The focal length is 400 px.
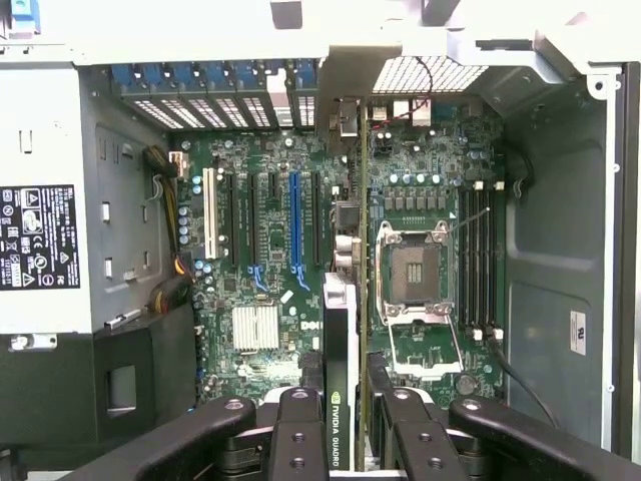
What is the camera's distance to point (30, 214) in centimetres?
24.1

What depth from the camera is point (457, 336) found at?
0.396 metres

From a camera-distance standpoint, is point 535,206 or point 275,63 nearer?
point 275,63

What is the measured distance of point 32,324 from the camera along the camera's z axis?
24.5cm

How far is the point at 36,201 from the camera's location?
0.241m

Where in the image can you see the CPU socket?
[413,276]

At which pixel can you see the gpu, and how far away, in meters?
[341, 402], 0.128 meters

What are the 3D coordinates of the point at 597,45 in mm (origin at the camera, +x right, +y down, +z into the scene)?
(168, -121, 236)

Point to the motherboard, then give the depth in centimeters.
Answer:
(261, 272), 38.9 centimeters

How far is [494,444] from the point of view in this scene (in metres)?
0.092

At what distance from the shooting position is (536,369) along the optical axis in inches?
13.48

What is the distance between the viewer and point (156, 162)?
31.9 cm

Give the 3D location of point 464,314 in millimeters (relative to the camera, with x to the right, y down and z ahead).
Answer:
(144, 69, 392)

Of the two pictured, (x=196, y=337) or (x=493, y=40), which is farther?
(x=196, y=337)

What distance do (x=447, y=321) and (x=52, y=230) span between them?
331mm

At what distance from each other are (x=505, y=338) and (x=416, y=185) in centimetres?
17.7

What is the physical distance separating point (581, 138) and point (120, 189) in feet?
1.084

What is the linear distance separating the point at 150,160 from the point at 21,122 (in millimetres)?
93

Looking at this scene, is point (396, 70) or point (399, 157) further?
point (399, 157)

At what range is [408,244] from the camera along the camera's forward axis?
39.0 centimetres
